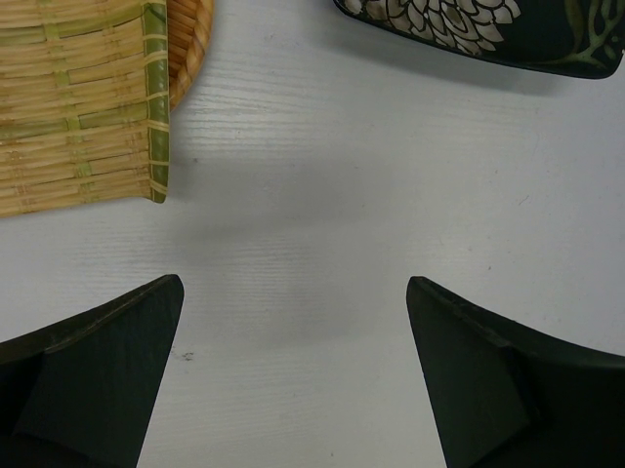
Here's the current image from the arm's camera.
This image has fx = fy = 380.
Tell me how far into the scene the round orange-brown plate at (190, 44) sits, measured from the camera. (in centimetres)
19.5
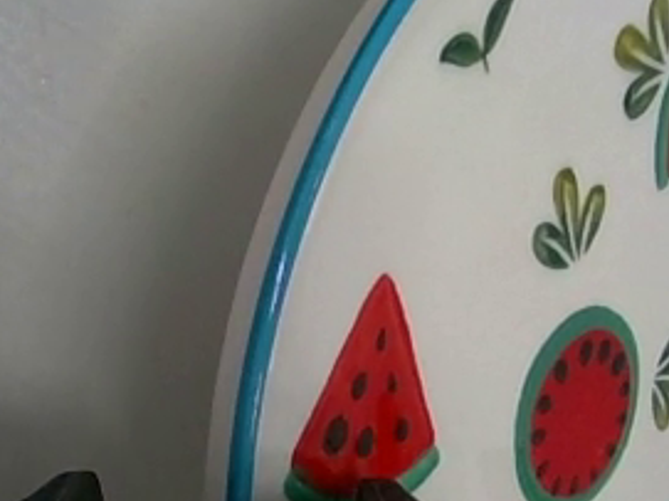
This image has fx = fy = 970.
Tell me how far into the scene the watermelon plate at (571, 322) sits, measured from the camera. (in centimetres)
19.3
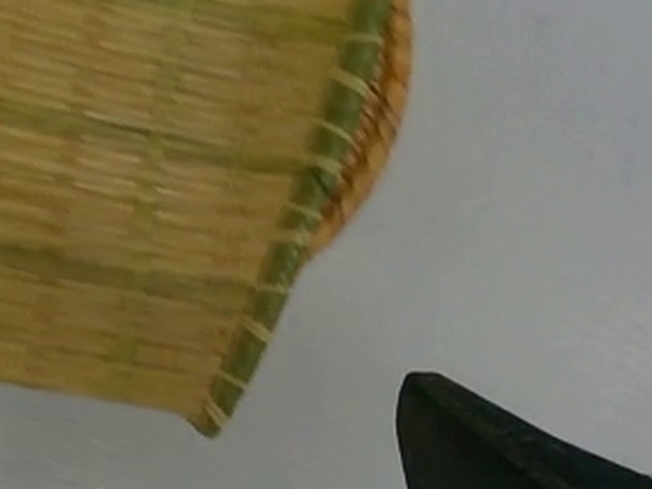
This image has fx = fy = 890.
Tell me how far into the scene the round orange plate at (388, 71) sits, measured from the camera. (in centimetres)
30.7
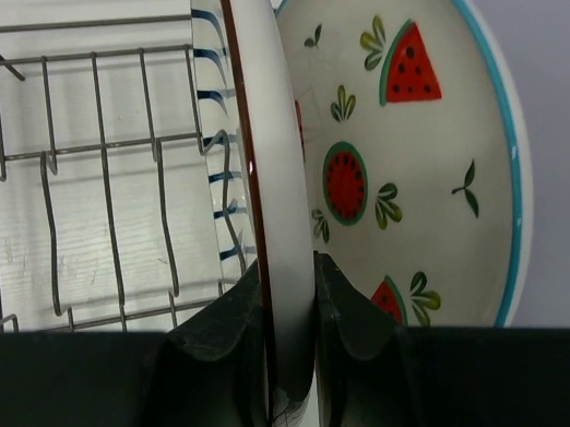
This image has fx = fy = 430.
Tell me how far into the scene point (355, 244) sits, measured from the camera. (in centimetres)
20.7
